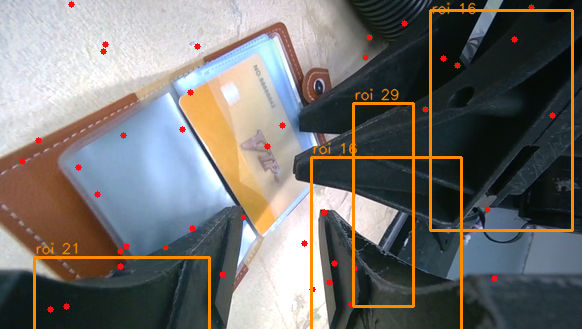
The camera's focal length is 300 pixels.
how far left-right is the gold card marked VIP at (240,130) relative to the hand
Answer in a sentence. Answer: The arm's lateral step to align the jaws with the gold card marked VIP at (240,130) is 21 millimeters to the left.
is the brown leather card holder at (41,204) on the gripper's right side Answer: no
